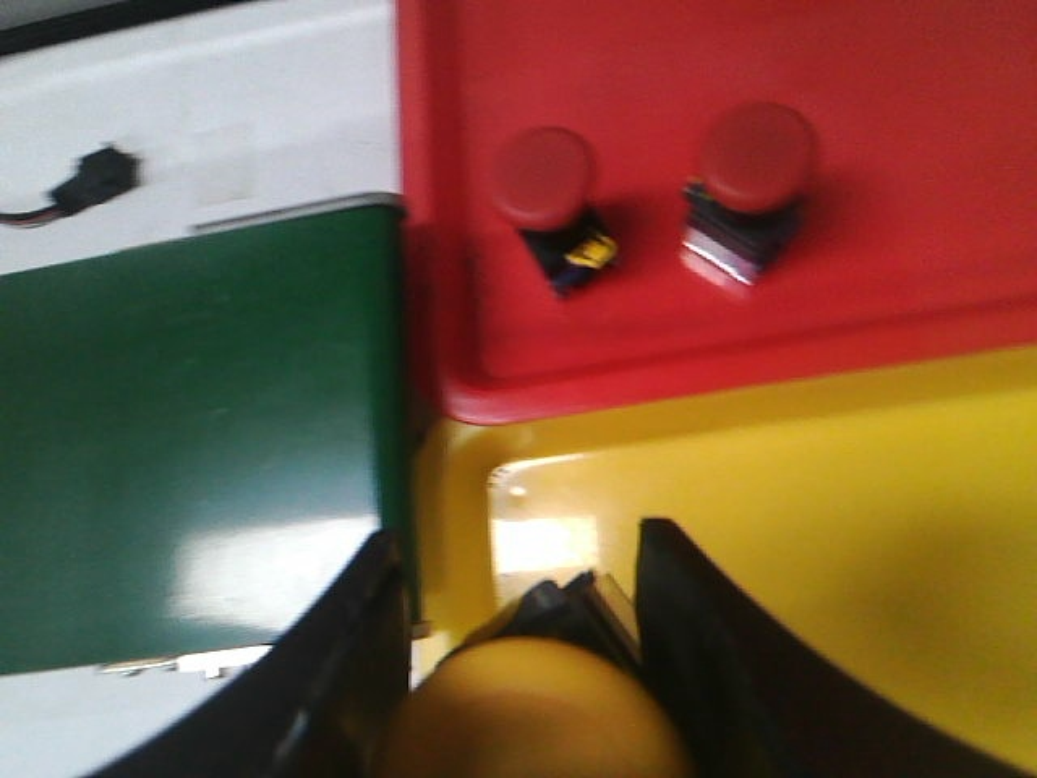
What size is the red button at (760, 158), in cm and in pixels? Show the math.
Real span ≈ 3.6 cm
Edge pixels: (702, 158), (815, 158)
Span in the image = 815 − 702 = 113 px
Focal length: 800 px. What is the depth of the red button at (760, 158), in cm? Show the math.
Distance from the camera = focal length × real span / span in the image = 800 × 3.6 / 113 = 25.5 cm
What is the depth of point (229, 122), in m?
0.392
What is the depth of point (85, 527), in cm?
28.5
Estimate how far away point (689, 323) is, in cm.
32.4
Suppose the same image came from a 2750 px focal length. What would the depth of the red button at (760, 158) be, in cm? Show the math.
Distance from the camera = focal length × real span / span in the image = 2750 × 3.6 / 113 = 87.6 cm
